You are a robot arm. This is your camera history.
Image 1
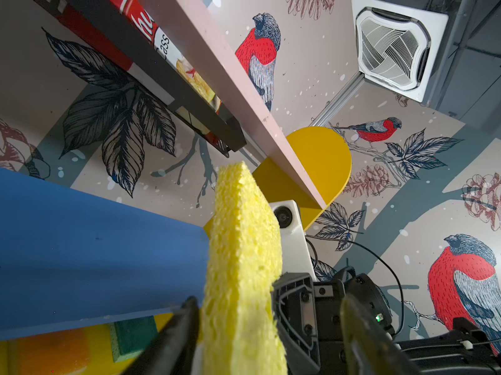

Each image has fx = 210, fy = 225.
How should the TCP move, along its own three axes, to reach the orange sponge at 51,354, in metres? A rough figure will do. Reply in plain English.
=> 0.26 m to the left, 0.20 m down and 0.08 m forward, relative to the hand.
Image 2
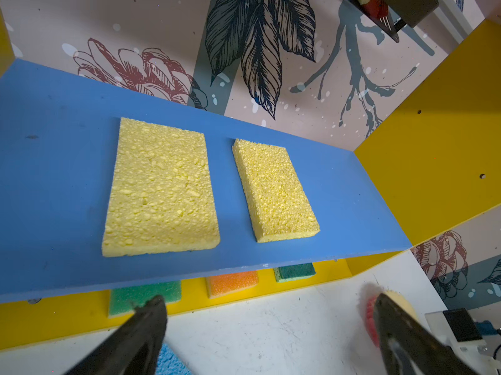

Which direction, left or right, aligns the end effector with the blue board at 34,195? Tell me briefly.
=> Left, I think.
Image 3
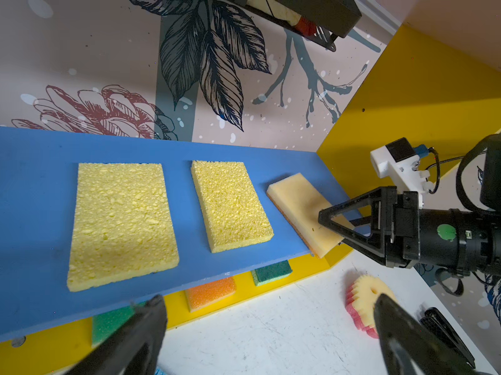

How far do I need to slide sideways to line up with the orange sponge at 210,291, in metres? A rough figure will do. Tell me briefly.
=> Just about 0.08 m to the left.
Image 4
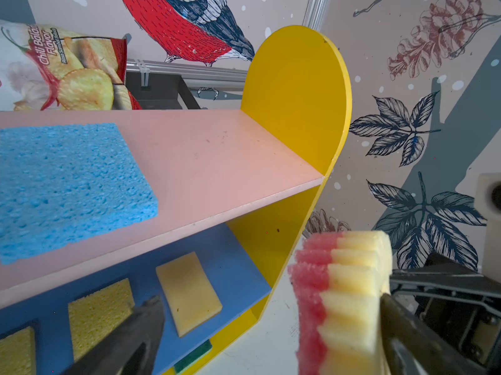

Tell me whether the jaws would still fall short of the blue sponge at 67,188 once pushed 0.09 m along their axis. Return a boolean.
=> false
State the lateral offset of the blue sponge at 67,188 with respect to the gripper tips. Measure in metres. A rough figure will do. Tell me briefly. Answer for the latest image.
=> Close to 0.13 m to the left.
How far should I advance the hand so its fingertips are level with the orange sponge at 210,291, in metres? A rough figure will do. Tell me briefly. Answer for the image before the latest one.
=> Approximately 0.15 m.
